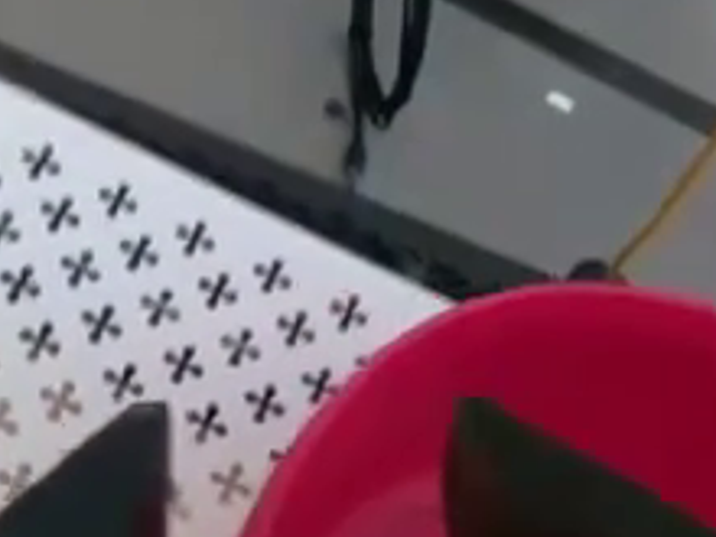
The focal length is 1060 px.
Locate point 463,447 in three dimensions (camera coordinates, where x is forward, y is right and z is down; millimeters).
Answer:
(101, 9, 17)

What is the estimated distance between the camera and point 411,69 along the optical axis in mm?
1307

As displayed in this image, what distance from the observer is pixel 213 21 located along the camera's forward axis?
1457mm

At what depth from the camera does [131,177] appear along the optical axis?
0.194 m

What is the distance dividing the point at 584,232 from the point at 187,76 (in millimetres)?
591

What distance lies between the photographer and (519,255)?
1470 mm

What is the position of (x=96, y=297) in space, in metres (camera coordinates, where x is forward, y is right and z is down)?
(0.182, -0.046, 0.005)

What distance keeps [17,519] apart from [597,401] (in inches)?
4.33

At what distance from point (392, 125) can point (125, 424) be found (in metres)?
1.414

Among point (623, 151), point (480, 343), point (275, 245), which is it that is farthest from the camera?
point (623, 151)

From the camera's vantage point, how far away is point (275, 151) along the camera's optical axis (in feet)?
4.583

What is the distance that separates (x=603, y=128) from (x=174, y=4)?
26.02 inches

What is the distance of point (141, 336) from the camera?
182mm

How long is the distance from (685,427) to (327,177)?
1.247 metres

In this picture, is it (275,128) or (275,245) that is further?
(275,128)

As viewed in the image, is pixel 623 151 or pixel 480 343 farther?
pixel 623 151

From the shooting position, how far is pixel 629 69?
170.8 cm

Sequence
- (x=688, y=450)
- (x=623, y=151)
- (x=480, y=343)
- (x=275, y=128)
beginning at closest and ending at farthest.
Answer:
(x=480, y=343) < (x=688, y=450) < (x=275, y=128) < (x=623, y=151)

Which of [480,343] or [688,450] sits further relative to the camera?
[688,450]

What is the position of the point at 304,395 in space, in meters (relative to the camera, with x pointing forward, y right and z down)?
(0.188, -0.010, 0.022)

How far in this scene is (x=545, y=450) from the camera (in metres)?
0.094

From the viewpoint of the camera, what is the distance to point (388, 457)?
159 millimetres
